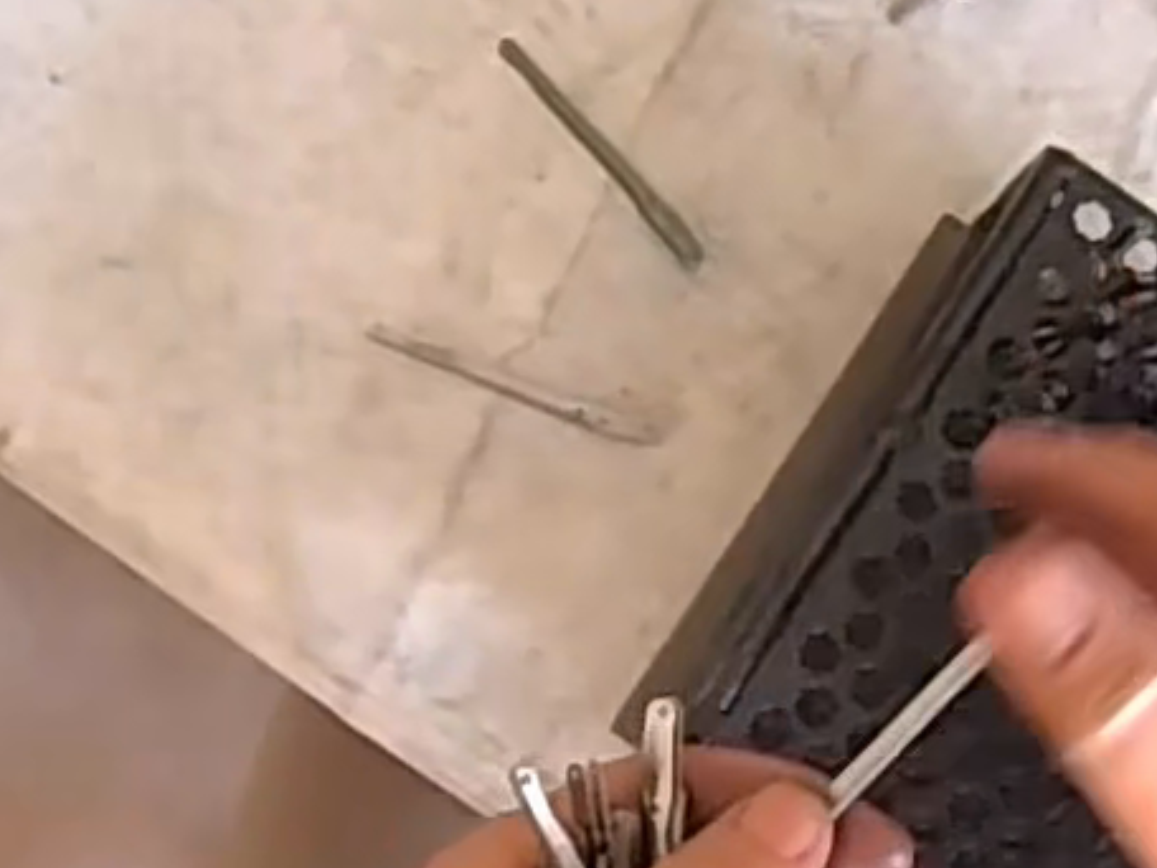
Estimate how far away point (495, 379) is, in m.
0.376
